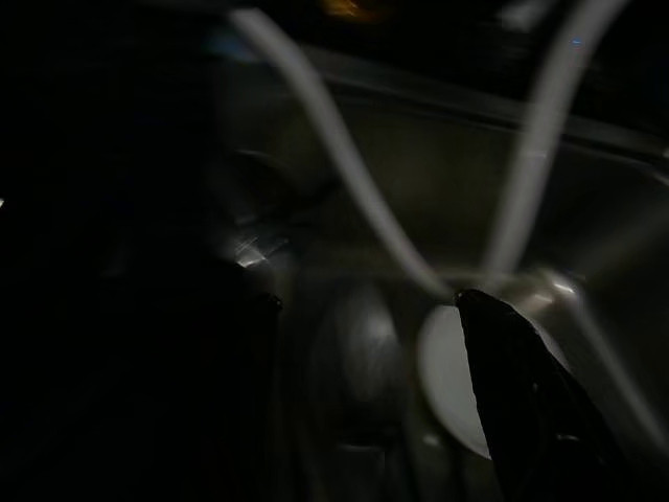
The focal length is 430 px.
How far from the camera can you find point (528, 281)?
1.709 feet

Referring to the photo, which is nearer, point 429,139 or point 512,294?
point 429,139

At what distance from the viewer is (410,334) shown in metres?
0.43

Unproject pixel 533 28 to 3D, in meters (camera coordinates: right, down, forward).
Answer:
(0.169, -0.190, 0.367)

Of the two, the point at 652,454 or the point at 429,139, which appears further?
the point at 652,454

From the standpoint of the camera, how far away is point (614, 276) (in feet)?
1.64

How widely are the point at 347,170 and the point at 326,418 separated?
20.5cm

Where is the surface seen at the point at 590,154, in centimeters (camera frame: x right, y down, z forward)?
(23.4, -8.8, 39.4)

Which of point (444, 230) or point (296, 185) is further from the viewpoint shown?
point (444, 230)

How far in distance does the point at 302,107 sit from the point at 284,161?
0.04 m

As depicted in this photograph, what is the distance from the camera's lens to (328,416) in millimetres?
356

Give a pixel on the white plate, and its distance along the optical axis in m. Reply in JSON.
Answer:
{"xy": [444, 366], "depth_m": 0.420}

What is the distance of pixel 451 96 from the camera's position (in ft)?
1.06

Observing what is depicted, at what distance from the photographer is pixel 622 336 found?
19.49 inches

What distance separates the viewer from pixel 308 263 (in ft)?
1.32

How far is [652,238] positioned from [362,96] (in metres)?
0.38

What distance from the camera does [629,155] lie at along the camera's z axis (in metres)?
0.41

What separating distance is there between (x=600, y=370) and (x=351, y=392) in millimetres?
310
